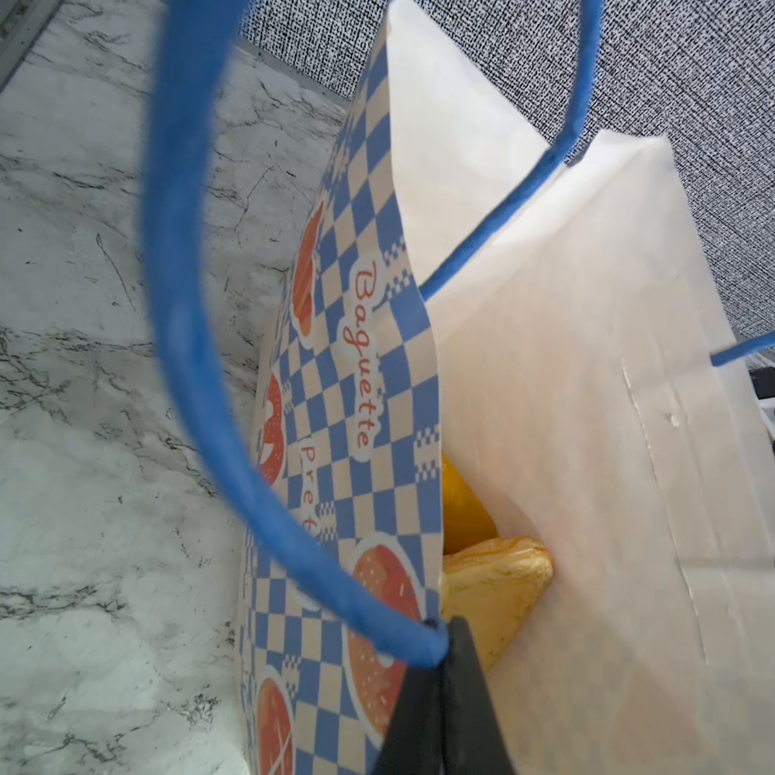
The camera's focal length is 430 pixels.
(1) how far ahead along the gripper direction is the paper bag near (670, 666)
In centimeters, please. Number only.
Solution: 5.1
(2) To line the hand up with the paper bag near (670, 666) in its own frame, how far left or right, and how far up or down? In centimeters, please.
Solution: 10.1 to the right, 8.7 down
